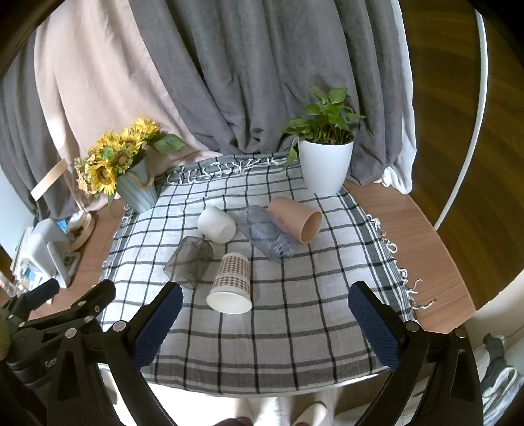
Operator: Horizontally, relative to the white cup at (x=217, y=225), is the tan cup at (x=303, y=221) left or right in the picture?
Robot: right
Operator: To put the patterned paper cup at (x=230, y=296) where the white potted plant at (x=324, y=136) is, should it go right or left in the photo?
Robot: right
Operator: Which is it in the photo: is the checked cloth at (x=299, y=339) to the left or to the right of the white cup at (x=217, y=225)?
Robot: right
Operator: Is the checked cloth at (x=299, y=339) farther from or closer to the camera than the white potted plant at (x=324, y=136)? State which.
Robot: closer
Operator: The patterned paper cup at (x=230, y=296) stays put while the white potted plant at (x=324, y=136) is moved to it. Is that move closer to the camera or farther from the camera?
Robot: closer
